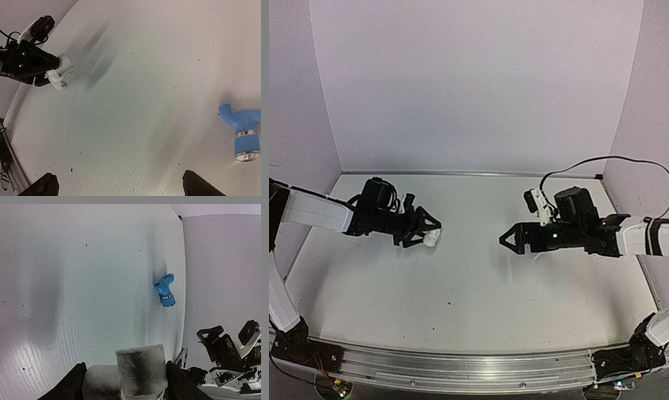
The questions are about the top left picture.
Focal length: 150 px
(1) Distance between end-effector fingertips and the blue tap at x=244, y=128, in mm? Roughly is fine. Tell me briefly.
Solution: 172 millimeters from the fingertips.
